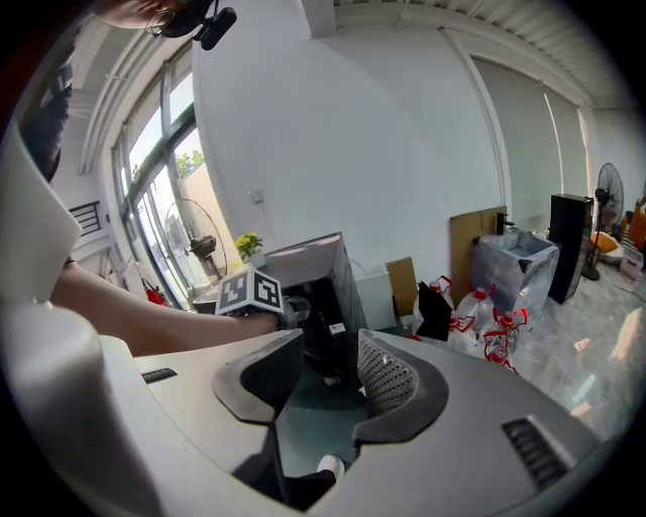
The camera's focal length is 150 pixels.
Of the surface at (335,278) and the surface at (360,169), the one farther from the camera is the surface at (360,169).
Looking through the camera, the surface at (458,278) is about 1092 millimeters away.
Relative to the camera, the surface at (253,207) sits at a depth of 1089 millimeters.
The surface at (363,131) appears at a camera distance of 822 millimeters.
